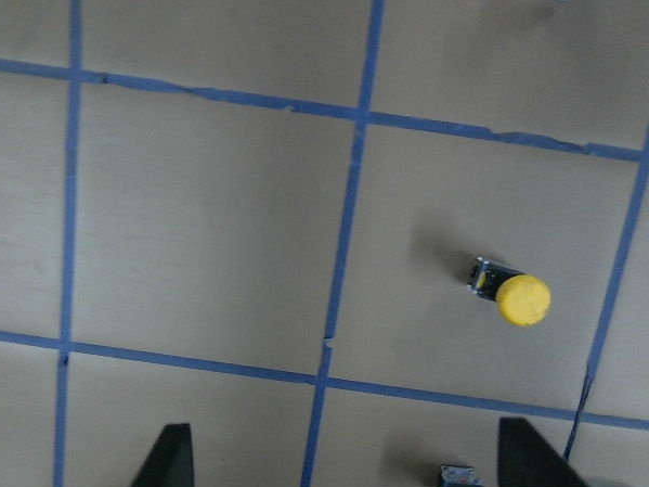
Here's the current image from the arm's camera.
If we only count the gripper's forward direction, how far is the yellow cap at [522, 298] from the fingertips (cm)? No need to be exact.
Still 21cm.
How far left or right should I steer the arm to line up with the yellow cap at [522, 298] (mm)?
Best guess: 147mm to the right.
